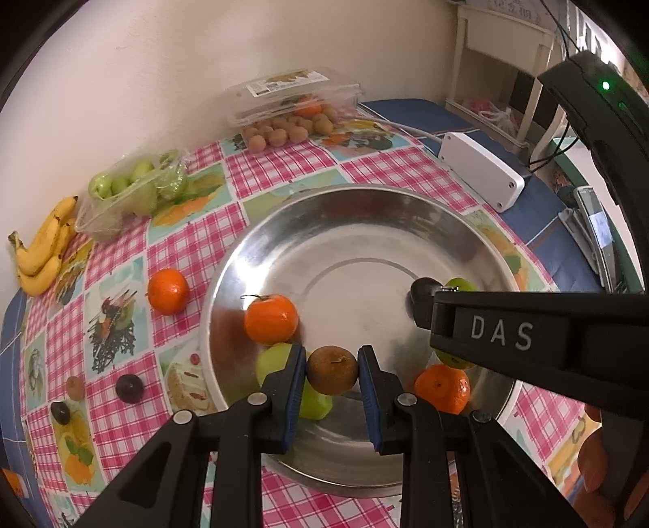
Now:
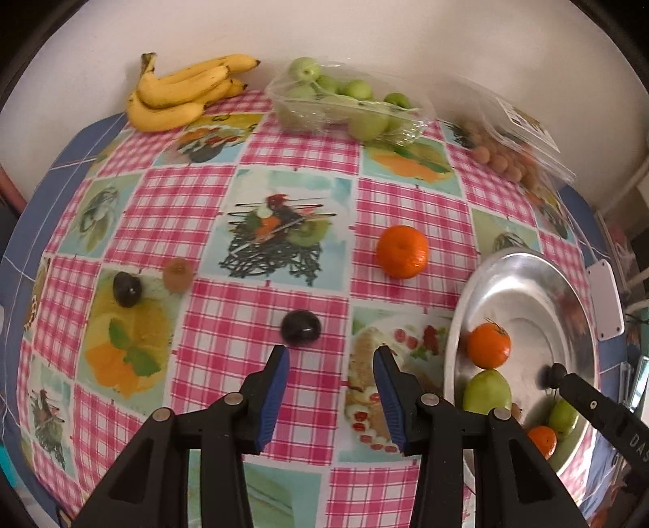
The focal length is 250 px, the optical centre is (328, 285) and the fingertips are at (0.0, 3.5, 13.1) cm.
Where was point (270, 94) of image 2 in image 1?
[77, 227]
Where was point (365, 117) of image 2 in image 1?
[133, 199]
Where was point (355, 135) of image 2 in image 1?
[142, 214]
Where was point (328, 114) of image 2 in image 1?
[114, 215]
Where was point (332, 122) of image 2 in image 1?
[119, 219]
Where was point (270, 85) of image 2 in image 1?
[77, 219]
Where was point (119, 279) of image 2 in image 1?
[53, 408]
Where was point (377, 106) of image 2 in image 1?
[139, 181]
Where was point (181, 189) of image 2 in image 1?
[64, 329]
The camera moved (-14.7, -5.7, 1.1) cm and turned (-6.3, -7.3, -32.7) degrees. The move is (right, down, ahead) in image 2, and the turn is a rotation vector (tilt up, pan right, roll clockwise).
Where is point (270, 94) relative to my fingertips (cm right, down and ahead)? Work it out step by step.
Same point in image 1: (77, 227)
Lens distortion: too large to triangulate
Depth ≈ 19.6 cm
Right of the camera ≈ -6.0 cm
Down from the camera ≈ -19.6 cm
From the fingertips = (right, down, depth) - fingertips = (-6.0, -19.6, 19.6) - (0.0, 3.5, 13.1) = (-6.0, -23.1, 6.5) cm
Between the fingers? no
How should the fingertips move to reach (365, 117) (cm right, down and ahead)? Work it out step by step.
Same point in image 1: (133, 199)
Lens distortion: too large to triangulate
Depth ≈ 21.2 cm
Right of the camera ≈ 3.8 cm
Down from the camera ≈ -17.2 cm
From the fingertips = (right, down, depth) - fingertips = (3.8, -17.2, 21.2) - (0.0, 3.5, 13.1) = (3.8, -20.7, 8.1) cm
Between the fingers? no
